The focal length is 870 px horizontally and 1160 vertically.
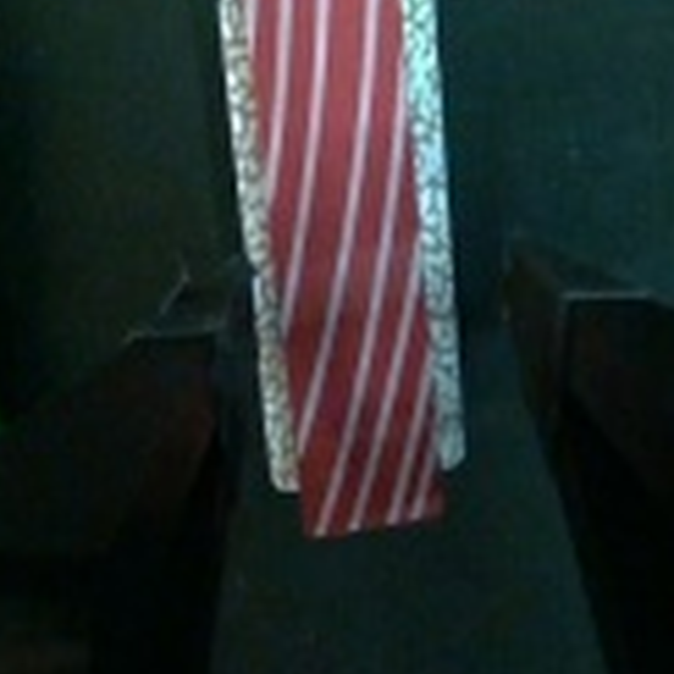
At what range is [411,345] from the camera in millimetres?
138

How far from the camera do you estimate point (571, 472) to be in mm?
125

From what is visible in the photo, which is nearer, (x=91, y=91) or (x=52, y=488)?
(x=52, y=488)

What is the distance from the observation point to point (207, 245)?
16.8 cm

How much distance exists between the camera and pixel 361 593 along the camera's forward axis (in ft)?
0.598

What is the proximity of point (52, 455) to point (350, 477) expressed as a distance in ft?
0.207

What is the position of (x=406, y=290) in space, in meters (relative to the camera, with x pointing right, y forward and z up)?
(0.011, 0.136, 0.006)

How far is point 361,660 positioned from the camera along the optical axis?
186 mm

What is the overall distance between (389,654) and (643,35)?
0.345 feet

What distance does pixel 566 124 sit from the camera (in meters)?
0.160

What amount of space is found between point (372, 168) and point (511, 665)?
0.093m

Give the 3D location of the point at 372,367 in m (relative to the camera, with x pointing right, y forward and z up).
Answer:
(0.006, 0.139, -0.003)

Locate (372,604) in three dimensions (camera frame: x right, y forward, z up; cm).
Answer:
(0.7, 18.3, -4.0)

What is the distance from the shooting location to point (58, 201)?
6.51 inches

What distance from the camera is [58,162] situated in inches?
6.44

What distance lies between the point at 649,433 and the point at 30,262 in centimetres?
11.9

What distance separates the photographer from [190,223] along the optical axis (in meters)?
0.167

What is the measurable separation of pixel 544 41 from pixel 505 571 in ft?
0.262

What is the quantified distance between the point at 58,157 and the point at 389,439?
0.075m

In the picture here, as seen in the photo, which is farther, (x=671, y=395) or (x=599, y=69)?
(x=599, y=69)
